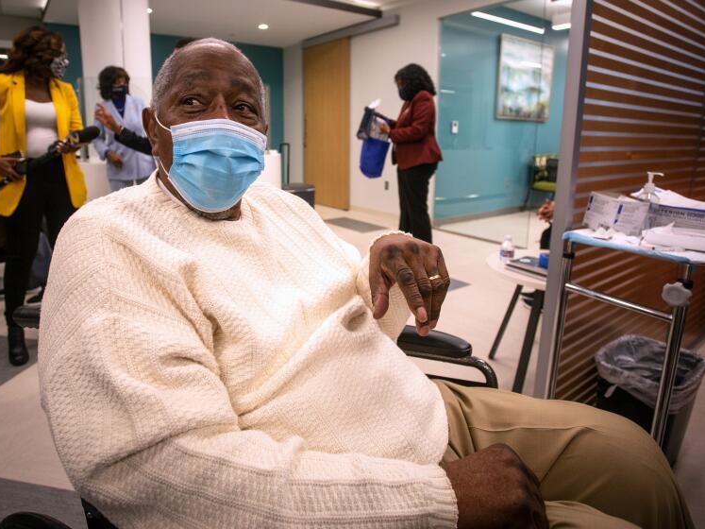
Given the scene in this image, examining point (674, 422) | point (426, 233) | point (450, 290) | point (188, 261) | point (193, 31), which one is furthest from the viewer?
point (193, 31)

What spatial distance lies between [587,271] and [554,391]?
0.43 m

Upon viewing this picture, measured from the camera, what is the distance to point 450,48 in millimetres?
5514

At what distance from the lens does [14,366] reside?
2.37 meters

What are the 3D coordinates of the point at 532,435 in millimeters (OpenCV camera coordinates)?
(340, 323, 948)

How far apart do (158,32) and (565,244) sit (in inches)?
302

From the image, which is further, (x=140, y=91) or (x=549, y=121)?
(x=549, y=121)

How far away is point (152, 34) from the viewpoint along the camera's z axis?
24.7ft

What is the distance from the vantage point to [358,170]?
7046mm

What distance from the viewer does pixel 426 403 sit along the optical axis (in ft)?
3.05

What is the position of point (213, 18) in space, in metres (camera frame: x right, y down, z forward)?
(-1.80, -3.20, 6.57)

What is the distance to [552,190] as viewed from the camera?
19.5 feet

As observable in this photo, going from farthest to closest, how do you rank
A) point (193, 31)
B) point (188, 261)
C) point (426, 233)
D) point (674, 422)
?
point (193, 31) > point (426, 233) > point (674, 422) > point (188, 261)

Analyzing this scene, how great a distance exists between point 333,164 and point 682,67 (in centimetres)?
579

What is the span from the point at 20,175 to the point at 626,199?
2422 mm

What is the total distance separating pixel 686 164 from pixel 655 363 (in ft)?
3.32

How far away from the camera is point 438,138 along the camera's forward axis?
5.70 meters

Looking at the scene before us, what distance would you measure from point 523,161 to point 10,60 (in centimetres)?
521

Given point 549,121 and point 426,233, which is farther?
point 549,121

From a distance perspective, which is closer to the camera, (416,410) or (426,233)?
(416,410)

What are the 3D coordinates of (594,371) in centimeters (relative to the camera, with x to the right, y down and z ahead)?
(94, 42, 195)

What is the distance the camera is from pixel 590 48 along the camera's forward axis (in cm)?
148

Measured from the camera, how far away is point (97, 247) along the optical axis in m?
0.73
